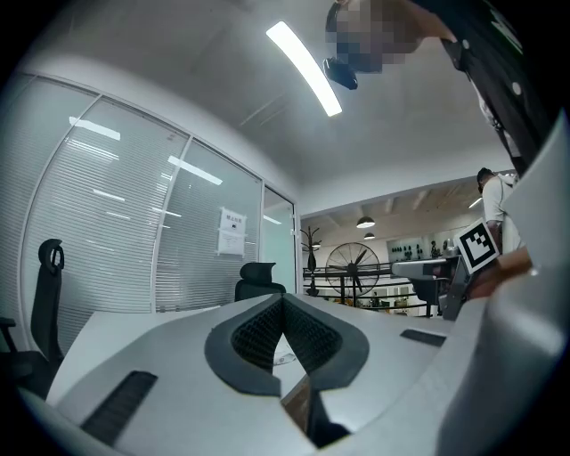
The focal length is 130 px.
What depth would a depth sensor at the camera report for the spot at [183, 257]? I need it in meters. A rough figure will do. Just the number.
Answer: 0.9
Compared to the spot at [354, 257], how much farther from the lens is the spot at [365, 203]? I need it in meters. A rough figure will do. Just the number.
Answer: 0.3
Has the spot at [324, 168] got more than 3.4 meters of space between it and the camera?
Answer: No
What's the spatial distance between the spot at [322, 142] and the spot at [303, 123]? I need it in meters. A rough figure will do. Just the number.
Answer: 0.6
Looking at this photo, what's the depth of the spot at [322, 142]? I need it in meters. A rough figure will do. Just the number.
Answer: 2.4
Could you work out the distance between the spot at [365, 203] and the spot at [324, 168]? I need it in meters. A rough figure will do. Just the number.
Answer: 1.1
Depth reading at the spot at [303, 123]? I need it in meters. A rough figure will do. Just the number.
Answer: 2.1
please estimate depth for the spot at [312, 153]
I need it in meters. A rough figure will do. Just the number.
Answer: 2.8
